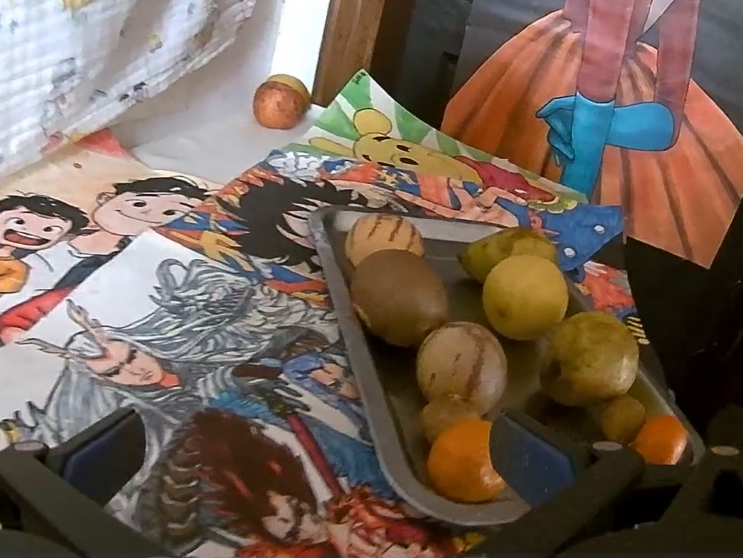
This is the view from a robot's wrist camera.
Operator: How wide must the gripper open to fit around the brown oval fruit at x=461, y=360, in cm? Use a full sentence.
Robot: The brown oval fruit at x=461, y=360 is roughly 4.6 cm across.
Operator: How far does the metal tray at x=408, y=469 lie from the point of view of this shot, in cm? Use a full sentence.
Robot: The metal tray at x=408, y=469 lies at roughly 21.5 cm from the camera.
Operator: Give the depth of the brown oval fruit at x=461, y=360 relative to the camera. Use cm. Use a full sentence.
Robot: The brown oval fruit at x=461, y=360 has a depth from the camera of 25.5 cm.
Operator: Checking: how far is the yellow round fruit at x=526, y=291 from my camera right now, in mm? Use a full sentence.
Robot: From where the picture was taken, the yellow round fruit at x=526, y=291 is about 320 mm away.
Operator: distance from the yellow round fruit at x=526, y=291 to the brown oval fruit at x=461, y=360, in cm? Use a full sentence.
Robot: The estimated distance from the brown oval fruit at x=461, y=360 to the yellow round fruit at x=526, y=291 is 9.4 cm.
